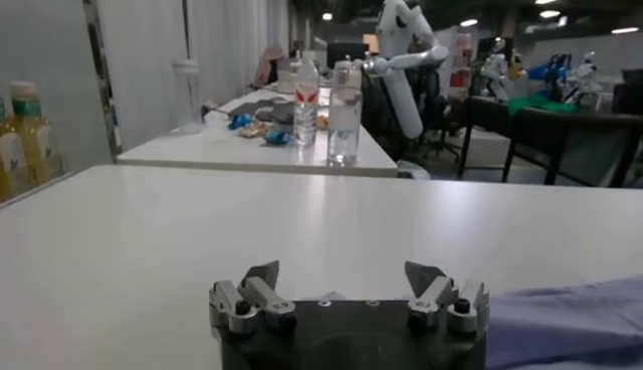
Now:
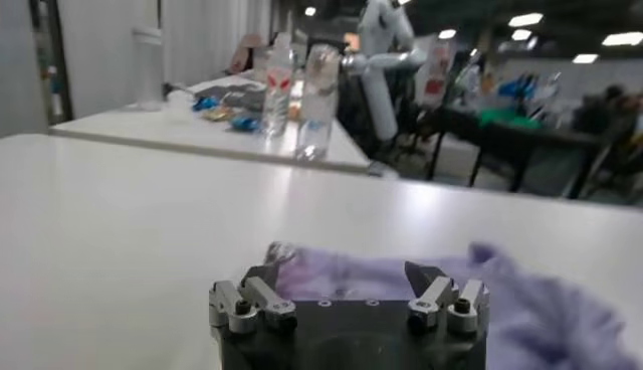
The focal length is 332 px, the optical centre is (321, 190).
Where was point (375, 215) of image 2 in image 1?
[406, 215]
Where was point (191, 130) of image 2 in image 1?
[230, 148]
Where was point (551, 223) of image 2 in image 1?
[581, 211]
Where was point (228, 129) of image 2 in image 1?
[263, 144]
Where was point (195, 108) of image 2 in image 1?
[231, 126]
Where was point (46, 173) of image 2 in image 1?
[121, 198]
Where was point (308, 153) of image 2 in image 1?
[339, 160]
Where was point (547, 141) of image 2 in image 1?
[583, 125]
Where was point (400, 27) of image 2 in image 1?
[418, 25]
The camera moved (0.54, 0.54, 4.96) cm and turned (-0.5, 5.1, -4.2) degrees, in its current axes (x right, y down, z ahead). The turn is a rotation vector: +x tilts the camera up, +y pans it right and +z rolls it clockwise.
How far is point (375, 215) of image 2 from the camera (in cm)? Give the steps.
In image 1: (406, 215)
Lens distortion: small
With the camera's turn undone = (406, 215) rotated by (0.5, -5.1, 4.2) degrees = (373, 217)
Shift in x = 373 − 375 = -2 px, too small to triangulate
Depth ≈ 45.9 cm
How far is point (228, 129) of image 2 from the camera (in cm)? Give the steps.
In image 1: (263, 144)
Lens distortion: small
With the camera's turn undone = (263, 144) rotated by (0.5, -5.1, 4.2) degrees = (236, 135)
Shift in x = 236 − 228 = 8 px, too small to triangulate
Depth ≈ 79.2 cm
